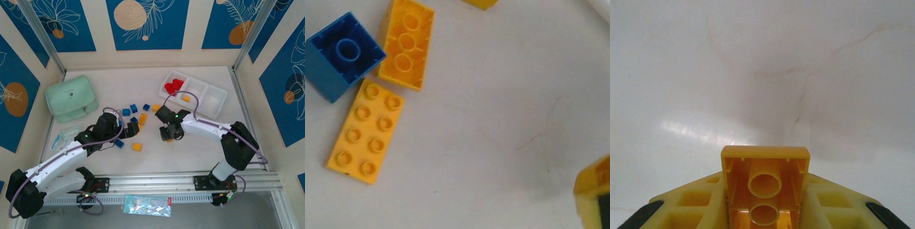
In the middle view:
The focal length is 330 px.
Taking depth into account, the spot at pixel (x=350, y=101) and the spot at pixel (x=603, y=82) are 0.303 metres apart.
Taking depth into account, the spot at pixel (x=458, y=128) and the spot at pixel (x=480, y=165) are 0.036 metres apart.
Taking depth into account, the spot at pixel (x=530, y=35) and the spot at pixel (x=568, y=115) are 0.091 metres apart.
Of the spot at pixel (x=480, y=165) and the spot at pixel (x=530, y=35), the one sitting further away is the spot at pixel (x=530, y=35).
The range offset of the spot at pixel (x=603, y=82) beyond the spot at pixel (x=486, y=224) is 0.137 metres.
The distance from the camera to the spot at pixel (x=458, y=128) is 0.266 metres.
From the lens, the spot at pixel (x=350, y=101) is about 0.221 metres away.
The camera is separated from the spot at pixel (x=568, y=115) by 0.348 metres.
